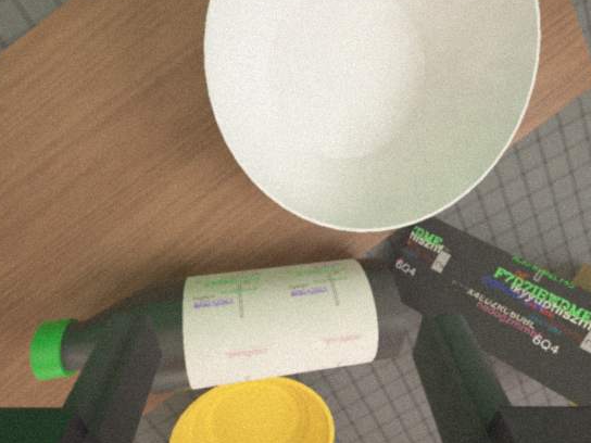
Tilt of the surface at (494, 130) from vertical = 14°
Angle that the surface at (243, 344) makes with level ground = 13°
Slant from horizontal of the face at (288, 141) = 39°
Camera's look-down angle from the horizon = 70°
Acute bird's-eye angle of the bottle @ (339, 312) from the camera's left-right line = 2°
